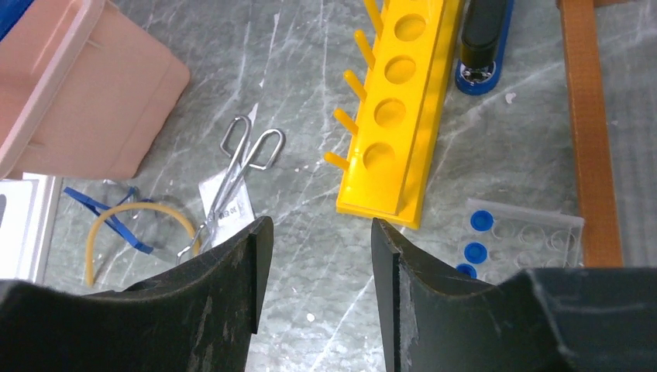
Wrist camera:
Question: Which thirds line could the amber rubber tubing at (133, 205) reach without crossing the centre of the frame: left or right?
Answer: left

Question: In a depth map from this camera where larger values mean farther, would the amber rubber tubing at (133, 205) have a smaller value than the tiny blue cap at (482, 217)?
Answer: no

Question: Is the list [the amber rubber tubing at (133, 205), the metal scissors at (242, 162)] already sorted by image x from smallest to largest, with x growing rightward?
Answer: yes

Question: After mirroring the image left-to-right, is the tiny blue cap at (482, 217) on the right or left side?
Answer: left

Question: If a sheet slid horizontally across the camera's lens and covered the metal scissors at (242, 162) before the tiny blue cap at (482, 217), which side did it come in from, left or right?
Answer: left

